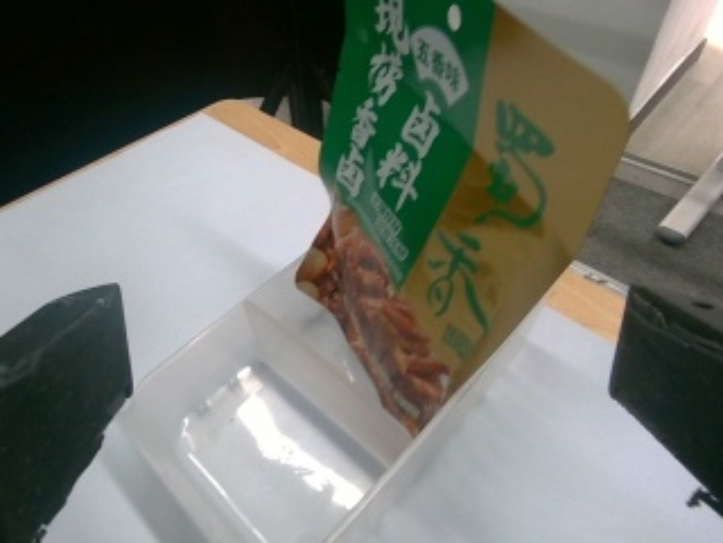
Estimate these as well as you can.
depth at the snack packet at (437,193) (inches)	8.0
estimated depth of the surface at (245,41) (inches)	55.7
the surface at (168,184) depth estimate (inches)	18.6
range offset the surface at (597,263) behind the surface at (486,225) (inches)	43.2
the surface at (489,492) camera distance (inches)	10.7
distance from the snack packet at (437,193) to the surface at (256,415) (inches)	7.3
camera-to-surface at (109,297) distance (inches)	3.0
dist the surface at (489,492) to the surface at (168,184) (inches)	15.3
